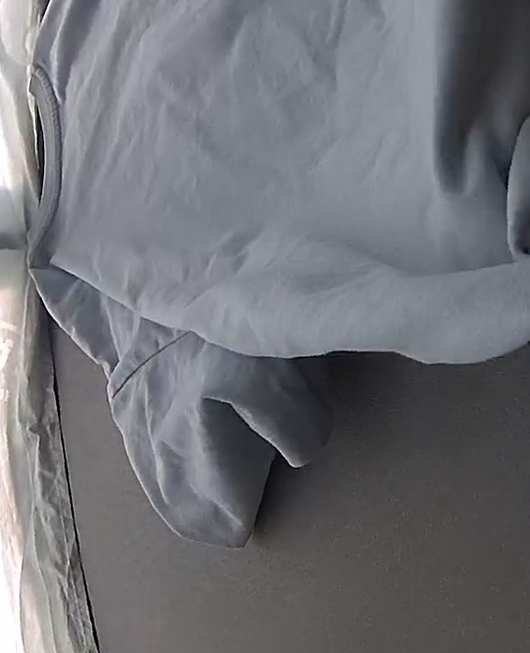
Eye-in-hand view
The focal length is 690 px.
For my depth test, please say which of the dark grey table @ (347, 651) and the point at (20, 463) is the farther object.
the point at (20, 463)
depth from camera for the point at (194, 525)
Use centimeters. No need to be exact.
about 40cm
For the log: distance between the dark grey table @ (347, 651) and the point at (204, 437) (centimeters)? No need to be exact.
about 14cm
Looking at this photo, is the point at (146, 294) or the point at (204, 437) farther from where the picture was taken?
the point at (146, 294)
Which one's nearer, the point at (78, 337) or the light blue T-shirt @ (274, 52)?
the light blue T-shirt @ (274, 52)
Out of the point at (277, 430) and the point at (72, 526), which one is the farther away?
the point at (72, 526)
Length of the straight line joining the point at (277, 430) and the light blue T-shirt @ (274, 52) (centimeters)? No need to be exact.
about 20cm
